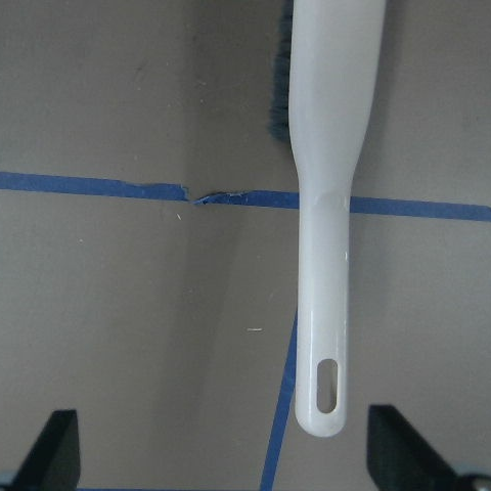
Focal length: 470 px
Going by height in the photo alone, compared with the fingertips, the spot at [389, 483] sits lower.
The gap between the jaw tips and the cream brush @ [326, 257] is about 99 millimeters.
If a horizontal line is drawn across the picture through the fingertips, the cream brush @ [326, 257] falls above it.
